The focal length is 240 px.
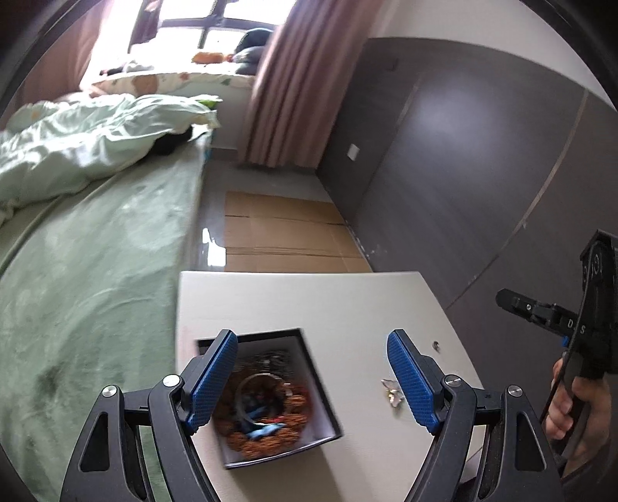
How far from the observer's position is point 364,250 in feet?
3.890

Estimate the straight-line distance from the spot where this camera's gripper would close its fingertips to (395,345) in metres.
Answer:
0.049

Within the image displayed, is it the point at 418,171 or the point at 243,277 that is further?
the point at 418,171

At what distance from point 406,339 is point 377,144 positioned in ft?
3.920

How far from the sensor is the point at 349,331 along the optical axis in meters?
0.310

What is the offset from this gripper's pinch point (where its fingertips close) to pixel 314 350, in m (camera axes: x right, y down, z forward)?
(0.005, 0.063, 0.144)

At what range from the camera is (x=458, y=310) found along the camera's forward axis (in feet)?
2.231

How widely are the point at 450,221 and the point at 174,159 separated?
2.856ft

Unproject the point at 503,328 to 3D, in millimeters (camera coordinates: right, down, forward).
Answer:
(568, 177, 514)

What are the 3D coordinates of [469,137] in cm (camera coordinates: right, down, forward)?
(54.4, -45.1, 58.9)

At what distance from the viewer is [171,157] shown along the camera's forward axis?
49.4 centimetres

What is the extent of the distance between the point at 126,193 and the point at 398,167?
99.9cm

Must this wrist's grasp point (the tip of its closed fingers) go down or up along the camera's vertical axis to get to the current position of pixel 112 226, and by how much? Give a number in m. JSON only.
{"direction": "up", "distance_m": 0.105}

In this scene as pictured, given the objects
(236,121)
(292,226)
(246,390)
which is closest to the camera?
(246,390)

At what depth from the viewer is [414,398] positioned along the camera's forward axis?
7.6cm

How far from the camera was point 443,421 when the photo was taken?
56mm

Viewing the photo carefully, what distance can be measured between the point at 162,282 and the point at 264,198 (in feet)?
3.604

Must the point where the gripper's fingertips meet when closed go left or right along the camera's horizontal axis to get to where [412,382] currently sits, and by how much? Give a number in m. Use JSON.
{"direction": "right", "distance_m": 0.040}

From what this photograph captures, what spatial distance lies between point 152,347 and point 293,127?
147.7 cm

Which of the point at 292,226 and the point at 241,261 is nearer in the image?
the point at 241,261

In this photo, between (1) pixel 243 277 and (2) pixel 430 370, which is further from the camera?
(1) pixel 243 277

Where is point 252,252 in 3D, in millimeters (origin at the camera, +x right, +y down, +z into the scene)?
(-246, -66, 971)

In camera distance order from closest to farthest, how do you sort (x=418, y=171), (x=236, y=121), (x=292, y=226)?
(x=418, y=171) < (x=292, y=226) < (x=236, y=121)

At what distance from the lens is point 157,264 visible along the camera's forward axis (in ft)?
0.927

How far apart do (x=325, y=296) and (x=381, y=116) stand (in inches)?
43.80

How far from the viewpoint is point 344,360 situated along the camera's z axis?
27.6 cm

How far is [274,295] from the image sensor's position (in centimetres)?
31.3
